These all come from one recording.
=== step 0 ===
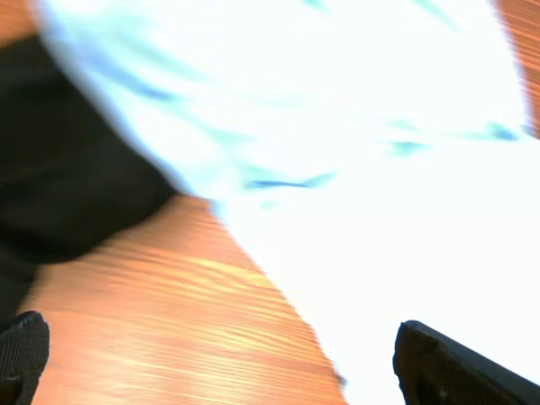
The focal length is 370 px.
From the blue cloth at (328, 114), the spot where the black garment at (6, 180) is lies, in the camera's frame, 0.22 m to the left, 0.05 m down and 0.05 m back.
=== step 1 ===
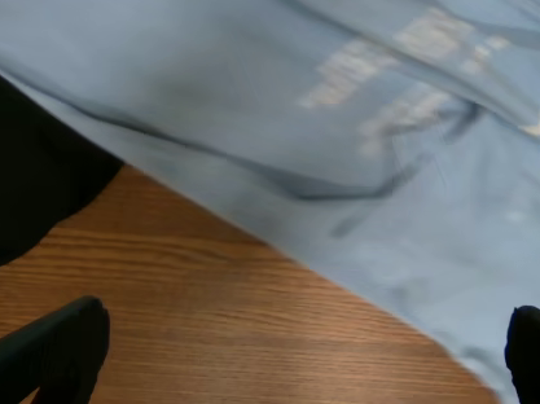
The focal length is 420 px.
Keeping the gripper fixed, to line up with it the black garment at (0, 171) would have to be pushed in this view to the right.
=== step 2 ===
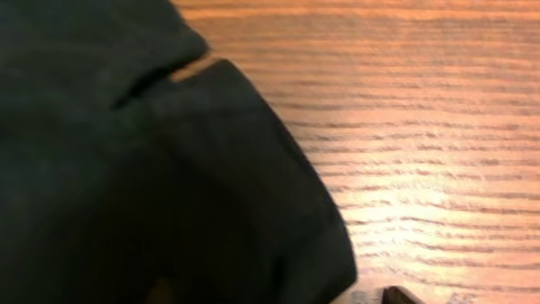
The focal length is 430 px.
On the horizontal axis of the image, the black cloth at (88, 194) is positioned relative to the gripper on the left.
